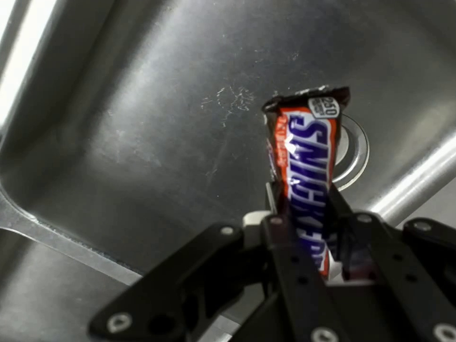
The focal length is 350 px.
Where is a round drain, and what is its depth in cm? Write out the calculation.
Position in the image: (354, 147)
Edges: (347, 187), (357, 123)
Apparent size = √((357 - 347)² + (187 - 123)²) = 65 px
Real size ≈ 8.5 cm
Depth = focal length × real size / apparent size = 350 × 8.5 / 65 = 45.8 cm
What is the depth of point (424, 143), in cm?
42.0
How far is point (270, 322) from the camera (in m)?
0.081
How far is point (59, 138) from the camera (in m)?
0.394
